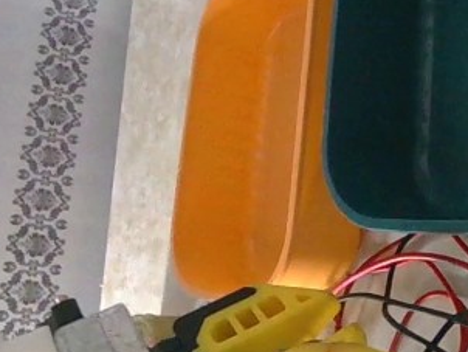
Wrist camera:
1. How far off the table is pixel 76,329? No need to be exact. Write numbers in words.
one hundred ninety-nine millimetres
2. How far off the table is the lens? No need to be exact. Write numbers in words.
two hundred sixty-one millimetres
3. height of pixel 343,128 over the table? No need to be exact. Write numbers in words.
fifty-six millimetres
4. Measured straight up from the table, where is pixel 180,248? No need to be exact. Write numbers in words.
sixty-two millimetres
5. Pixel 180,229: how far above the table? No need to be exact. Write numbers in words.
sixty-three millimetres
